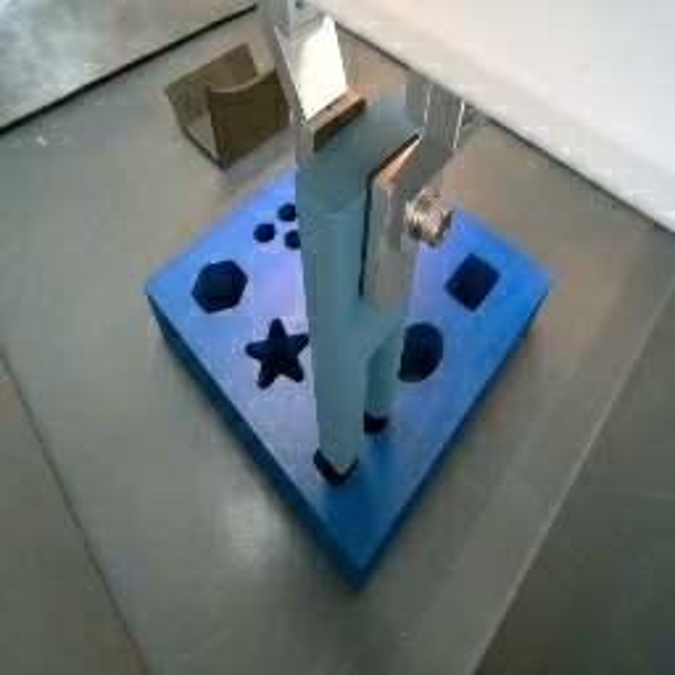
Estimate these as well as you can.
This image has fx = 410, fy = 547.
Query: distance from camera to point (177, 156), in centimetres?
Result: 48.2
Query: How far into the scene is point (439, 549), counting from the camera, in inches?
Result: 10.9
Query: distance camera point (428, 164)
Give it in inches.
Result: 4.3
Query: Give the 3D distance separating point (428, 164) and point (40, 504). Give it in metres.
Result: 0.297
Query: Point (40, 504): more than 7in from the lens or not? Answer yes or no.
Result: Yes.
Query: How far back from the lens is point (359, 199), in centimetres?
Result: 11.9
